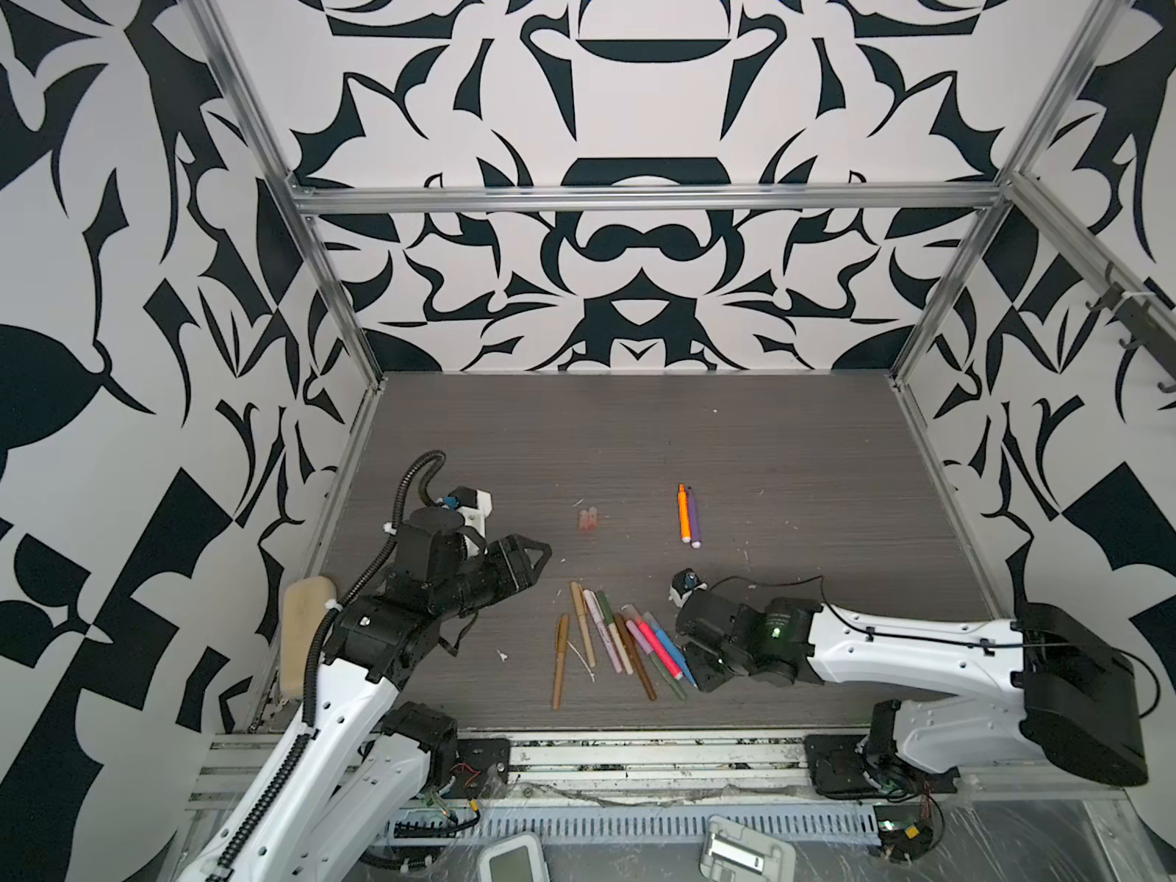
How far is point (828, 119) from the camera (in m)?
0.871
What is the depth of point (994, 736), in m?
0.519
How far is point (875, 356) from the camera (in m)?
1.248
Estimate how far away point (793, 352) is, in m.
1.242
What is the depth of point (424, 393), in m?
1.241
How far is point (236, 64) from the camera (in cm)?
79.3
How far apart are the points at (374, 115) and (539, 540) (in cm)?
73.5
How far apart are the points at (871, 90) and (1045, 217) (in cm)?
32.4
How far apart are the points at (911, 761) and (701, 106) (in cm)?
91.7
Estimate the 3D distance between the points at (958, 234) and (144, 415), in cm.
128.2
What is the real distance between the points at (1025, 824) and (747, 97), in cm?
106.8
